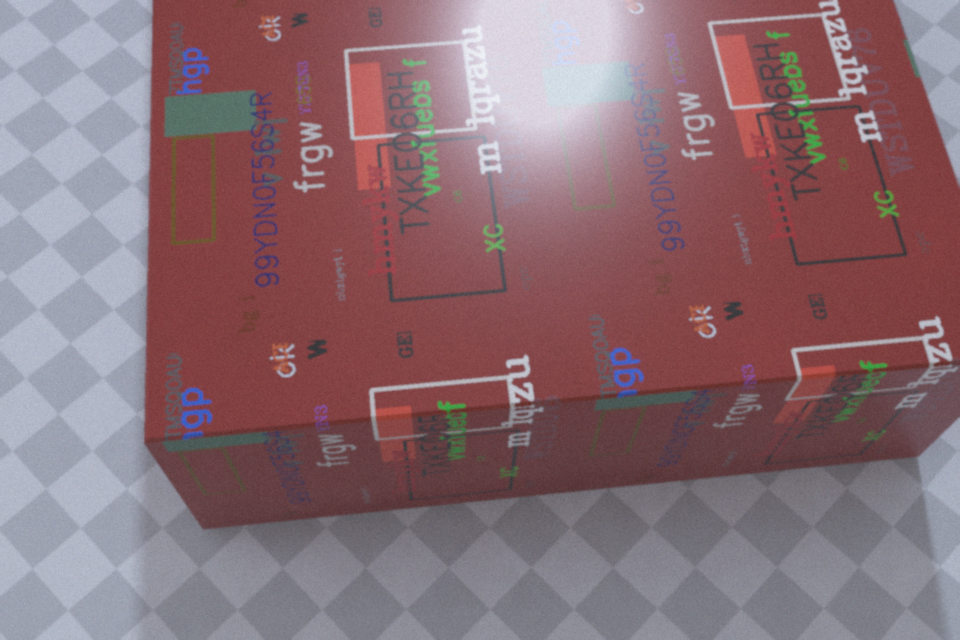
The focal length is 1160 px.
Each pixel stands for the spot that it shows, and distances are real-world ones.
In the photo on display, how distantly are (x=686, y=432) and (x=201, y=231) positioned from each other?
126mm

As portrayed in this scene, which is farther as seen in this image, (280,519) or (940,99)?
(940,99)

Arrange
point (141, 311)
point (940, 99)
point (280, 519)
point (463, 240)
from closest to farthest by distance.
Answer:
point (463, 240)
point (280, 519)
point (141, 311)
point (940, 99)

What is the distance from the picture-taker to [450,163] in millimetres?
283

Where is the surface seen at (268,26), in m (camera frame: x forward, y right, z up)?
(0.301, -0.055, 0.076)

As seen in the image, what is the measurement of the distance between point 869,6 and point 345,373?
171 millimetres

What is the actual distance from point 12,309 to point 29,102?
7.5 cm

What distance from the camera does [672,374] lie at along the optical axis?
0.849 feet

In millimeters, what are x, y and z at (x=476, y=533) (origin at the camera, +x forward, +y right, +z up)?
(310, -1, -57)

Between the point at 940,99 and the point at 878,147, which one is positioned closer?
the point at 878,147

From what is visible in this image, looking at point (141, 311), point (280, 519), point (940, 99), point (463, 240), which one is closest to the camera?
point (463, 240)

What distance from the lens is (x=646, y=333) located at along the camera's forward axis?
263 mm

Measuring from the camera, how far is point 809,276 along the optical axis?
271 mm

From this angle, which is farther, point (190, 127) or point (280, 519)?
point (280, 519)

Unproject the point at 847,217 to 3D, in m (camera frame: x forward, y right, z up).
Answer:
(0.278, 0.088, 0.025)

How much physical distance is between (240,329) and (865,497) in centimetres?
17.5

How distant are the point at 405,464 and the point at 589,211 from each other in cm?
7.5

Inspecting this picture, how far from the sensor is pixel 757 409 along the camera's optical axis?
10.76 inches

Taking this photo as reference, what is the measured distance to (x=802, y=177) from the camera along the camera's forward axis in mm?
283

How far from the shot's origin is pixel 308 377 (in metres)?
0.26

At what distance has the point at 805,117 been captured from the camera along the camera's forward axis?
29.1 cm

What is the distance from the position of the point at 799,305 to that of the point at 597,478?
2.90 inches

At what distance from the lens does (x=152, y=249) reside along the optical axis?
27.1 centimetres
